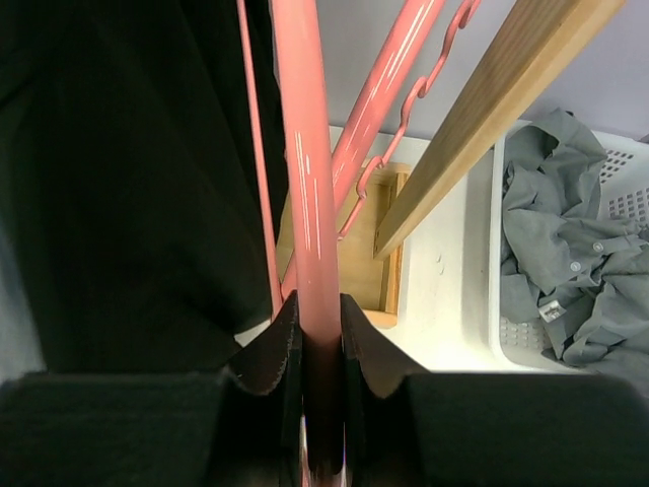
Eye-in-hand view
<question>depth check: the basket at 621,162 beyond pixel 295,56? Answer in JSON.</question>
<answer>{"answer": true}</answer>
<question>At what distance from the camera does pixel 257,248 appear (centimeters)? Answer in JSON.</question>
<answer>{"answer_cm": 37.0}</answer>
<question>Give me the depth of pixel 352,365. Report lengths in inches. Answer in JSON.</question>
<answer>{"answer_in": 3.2}</answer>
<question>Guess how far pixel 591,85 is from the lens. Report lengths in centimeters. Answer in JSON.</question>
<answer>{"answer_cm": 50.3}</answer>
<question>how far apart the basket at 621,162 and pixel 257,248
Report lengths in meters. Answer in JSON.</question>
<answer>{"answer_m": 0.559}</answer>
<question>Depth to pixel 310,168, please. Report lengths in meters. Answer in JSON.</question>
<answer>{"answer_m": 0.098}</answer>
